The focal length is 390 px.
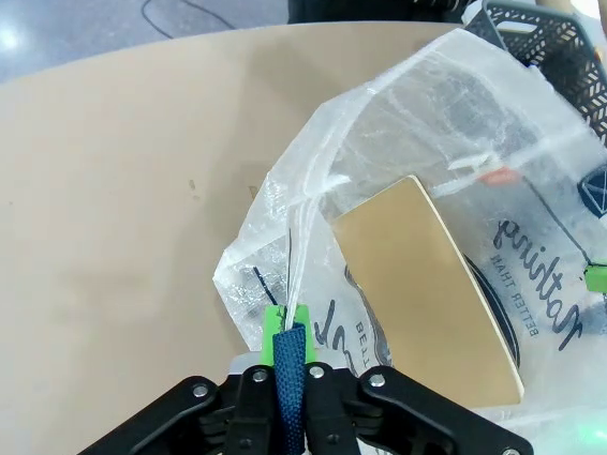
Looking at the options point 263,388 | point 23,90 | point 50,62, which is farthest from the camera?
point 50,62

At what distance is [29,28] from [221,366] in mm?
1779

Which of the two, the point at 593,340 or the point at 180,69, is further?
the point at 180,69

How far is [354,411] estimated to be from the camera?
101 millimetres

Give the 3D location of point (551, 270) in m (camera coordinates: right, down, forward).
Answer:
(0.149, 0.025, 0.200)

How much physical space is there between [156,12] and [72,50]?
383 millimetres

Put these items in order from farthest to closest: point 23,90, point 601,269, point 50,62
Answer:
point 50,62 → point 23,90 → point 601,269

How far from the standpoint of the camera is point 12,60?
1211 mm

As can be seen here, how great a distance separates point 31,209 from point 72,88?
0.136 metres

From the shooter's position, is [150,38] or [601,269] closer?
[601,269]

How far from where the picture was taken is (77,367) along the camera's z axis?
0.304 meters

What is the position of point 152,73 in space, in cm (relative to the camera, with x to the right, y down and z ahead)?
(-16.2, -16.7, 37.4)

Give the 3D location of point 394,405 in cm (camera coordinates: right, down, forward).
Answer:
(2.4, 4.8, 9.5)

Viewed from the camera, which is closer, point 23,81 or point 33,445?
point 33,445

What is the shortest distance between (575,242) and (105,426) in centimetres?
40.4

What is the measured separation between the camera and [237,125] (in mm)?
386

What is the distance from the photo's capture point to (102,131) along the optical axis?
1.151ft

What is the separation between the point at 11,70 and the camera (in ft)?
3.955

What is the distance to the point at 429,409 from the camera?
0.298 ft

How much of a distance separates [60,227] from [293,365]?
12.43 inches

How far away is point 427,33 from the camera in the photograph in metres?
0.476

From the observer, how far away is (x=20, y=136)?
0.327 m

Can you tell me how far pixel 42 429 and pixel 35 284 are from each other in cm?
14.4
